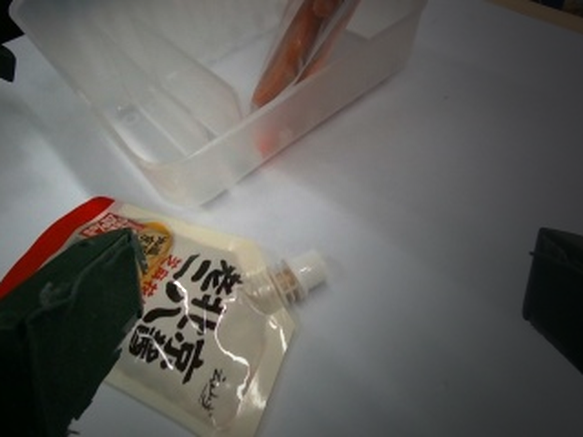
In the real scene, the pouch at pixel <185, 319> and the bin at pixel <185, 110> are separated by 0.174 meters, point to point.
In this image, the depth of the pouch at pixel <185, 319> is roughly 0.184 meters.
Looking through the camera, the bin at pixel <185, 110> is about 0.297 meters away.
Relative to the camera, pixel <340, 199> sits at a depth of 0.236 meters.
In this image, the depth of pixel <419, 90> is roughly 0.285 meters.
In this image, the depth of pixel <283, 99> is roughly 0.218 meters.
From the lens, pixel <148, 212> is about 0.246 meters away.
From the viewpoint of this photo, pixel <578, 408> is 0.161 meters away.
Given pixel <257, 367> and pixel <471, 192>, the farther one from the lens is pixel <471, 192>.
